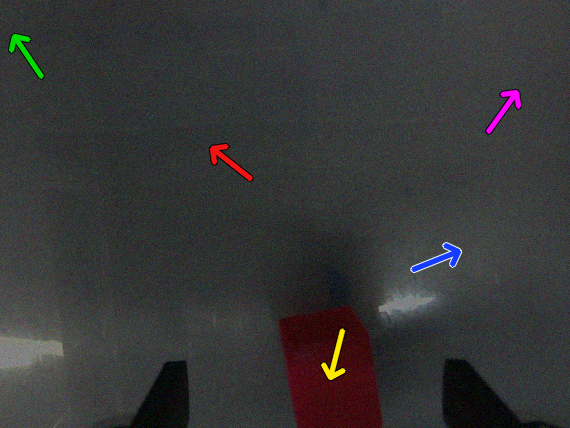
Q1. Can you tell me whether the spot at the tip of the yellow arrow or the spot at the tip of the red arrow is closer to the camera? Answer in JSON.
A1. {"estimate": "spot at the tip of the yellow arrow"}

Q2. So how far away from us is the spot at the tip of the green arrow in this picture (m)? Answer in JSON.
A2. {"estimate_m": 0.17}

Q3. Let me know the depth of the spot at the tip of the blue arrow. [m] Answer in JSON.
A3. {"estimate_m": 0.19}

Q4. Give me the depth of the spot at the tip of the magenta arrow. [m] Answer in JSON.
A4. {"estimate_m": 0.18}

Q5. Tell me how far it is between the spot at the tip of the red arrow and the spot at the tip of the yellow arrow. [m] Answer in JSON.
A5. {"estimate_m": 0.10}

